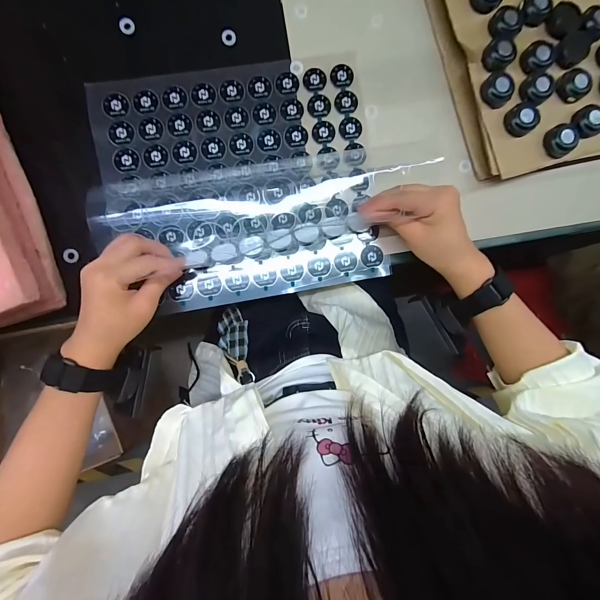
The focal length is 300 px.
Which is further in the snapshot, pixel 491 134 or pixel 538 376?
pixel 491 134

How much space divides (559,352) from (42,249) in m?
0.49

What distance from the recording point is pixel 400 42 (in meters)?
0.32

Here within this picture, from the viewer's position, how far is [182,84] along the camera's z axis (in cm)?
30.1

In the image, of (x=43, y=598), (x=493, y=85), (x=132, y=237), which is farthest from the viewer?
(x=493, y=85)

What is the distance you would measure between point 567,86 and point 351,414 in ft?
1.28

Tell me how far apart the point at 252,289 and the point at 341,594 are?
9.41 inches

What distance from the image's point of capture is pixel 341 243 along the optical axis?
0.32 m

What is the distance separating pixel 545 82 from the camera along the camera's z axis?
0.971 ft

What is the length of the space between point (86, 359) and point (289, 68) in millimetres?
344

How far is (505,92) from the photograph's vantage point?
0.29 meters

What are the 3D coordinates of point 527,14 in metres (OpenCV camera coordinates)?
(0.229, -0.288, 0.300)

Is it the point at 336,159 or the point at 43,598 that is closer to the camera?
the point at 43,598

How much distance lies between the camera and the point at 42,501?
242 millimetres

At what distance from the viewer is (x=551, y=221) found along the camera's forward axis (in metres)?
0.42

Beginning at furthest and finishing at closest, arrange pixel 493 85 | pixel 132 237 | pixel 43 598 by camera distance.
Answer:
pixel 493 85, pixel 132 237, pixel 43 598

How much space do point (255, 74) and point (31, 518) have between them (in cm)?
45.1

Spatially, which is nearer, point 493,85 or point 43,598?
point 43,598

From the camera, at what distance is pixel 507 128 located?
0.30m

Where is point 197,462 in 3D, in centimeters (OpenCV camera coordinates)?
(-7.4, 11.8, 21.3)

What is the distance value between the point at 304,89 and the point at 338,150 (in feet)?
0.23

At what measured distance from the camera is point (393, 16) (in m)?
0.32

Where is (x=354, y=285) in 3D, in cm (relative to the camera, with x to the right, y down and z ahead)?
(8.1, -2.1, 44.4)
